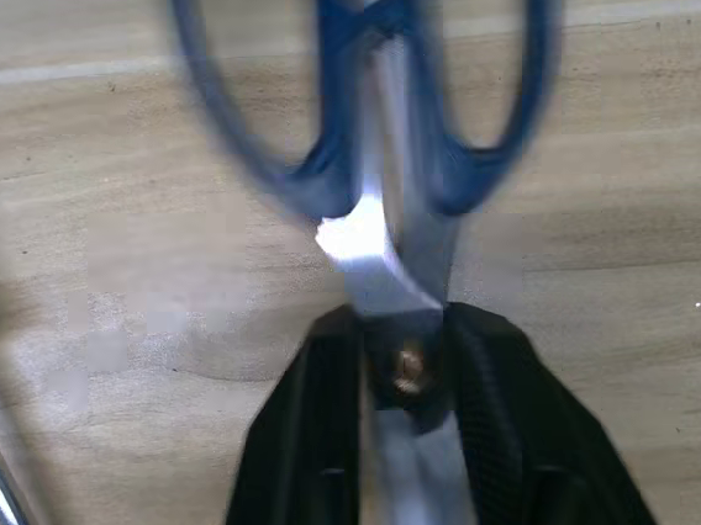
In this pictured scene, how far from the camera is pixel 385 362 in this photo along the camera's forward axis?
0.095 metres

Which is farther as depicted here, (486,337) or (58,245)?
(58,245)

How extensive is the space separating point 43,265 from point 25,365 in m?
0.023

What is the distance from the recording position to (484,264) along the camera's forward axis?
0.105 m

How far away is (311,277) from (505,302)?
4.3cm

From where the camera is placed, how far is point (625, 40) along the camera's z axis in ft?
0.339

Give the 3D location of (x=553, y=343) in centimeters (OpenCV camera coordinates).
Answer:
(4.5, 1.8, 10.5)

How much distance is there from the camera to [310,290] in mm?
108

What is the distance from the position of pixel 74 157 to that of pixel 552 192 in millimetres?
107

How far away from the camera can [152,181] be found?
110mm

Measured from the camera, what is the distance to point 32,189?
0.366ft

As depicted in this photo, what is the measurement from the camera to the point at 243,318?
0.110m

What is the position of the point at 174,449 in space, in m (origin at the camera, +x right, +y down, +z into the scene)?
(-0.040, 0.043, 0.111)

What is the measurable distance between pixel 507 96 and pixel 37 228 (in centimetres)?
10.8

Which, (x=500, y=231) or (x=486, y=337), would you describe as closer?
(x=486, y=337)

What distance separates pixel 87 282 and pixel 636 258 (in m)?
0.123

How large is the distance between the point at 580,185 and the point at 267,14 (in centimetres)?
7.7

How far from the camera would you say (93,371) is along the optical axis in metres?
0.112

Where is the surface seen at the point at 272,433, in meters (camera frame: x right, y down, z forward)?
(-0.011, 0.024, 0.068)

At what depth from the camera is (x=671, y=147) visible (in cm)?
10.4
